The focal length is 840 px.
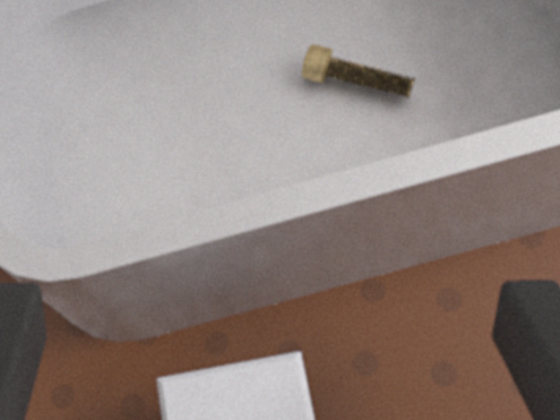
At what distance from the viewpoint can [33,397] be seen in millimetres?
172

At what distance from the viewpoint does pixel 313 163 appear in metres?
0.18

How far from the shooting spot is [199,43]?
19.6 centimetres

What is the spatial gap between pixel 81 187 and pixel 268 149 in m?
0.04

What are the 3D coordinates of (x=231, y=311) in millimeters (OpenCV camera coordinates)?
(-10, 21, 173)

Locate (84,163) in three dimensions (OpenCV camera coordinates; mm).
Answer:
(-44, -11, 187)

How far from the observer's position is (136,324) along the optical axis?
16.3 centimetres

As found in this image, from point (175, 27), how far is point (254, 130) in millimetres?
33

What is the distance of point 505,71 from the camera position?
189 mm

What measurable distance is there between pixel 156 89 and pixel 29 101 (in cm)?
2.9

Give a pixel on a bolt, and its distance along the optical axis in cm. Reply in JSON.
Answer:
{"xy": [352, 73], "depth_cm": 18.4}

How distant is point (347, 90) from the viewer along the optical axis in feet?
0.62

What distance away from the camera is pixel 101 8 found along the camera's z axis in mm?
201

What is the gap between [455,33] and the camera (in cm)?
19.3

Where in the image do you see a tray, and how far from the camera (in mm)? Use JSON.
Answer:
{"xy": [209, 18], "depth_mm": 198}
